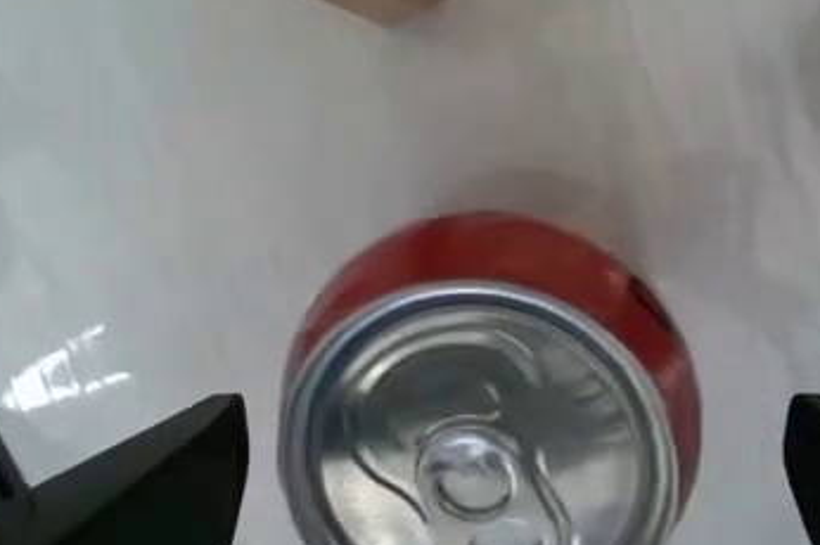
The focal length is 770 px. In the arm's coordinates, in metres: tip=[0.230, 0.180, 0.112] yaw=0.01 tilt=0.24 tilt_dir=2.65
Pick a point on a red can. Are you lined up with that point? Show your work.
Red can: pixel (494, 458)
Where the gripper would land: (529, 431)
Gap right in the image ≈ -0.003 m
Gap up in the image ≈ 0.002 m
Image right, in the arm's axes = (cos(yaw), sin(yaw)) = (cos(0.01), sin(0.01)) = (1.000, 0.010)
Image up, in the arm's axes = (-sin(yaw), cos(yaw)) = (-0.010, 1.000)
Move = gap right × image right + gap up × image up = -0.003 × (1.000, 0.010) + 0.002 × (-0.010, 1.000) = (-0.003, 0.002) m
Target = tip + move = (0.230, 0.180) + (-0.003, 0.002) = (0.227, 0.182) m
Distance to move = √((-0.003)² + 0.002²) = 0.004 m
Lined up (within 0.02 m)? 0.004 < 0.02, so yes
